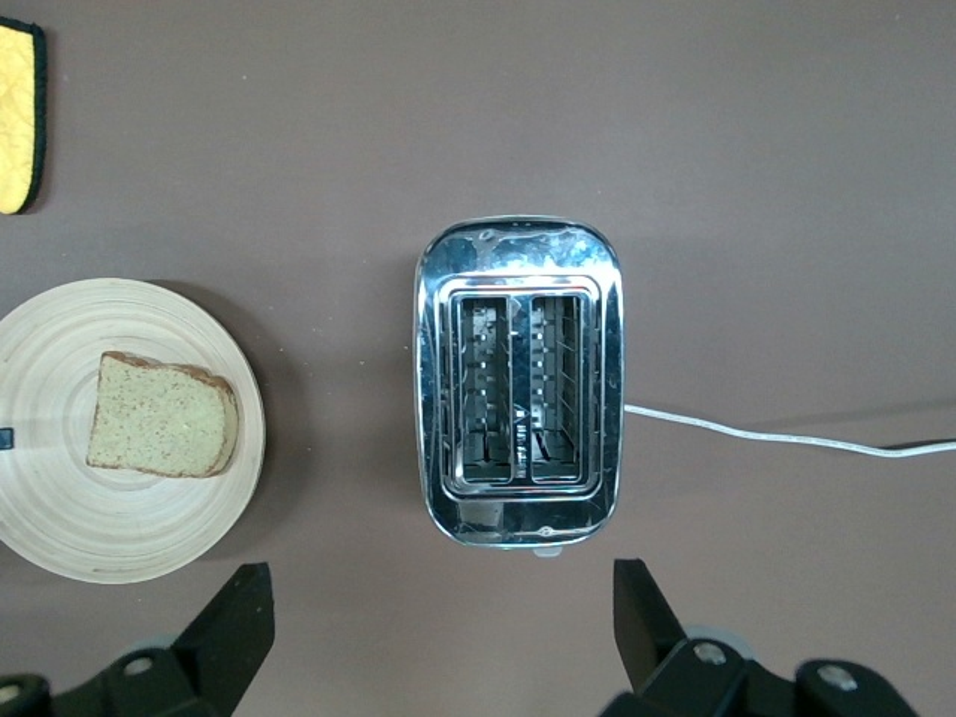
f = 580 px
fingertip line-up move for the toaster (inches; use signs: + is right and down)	[1.6, -0.5]
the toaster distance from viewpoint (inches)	16.9
